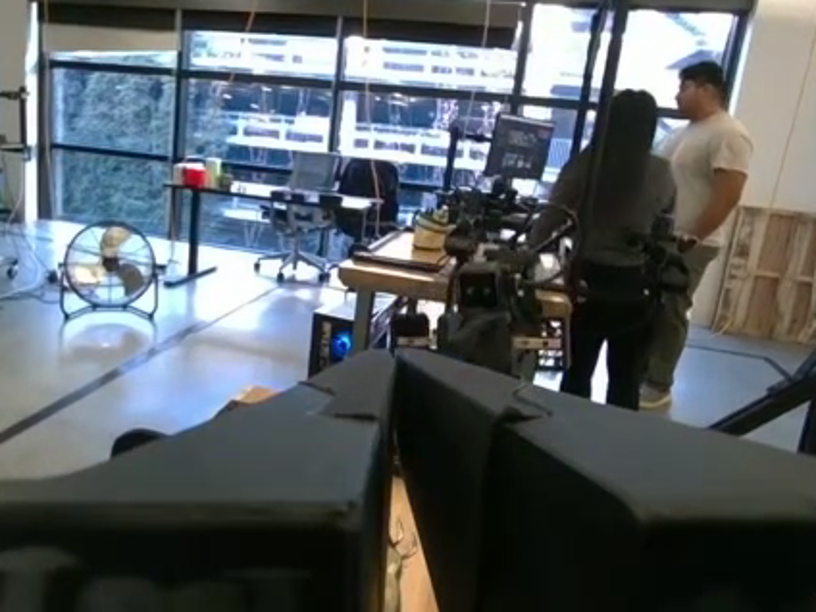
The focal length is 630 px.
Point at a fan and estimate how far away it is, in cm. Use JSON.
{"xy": [108, 266], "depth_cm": 414.9}
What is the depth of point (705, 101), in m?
2.887
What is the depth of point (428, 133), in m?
4.880
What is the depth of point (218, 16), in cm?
520.2
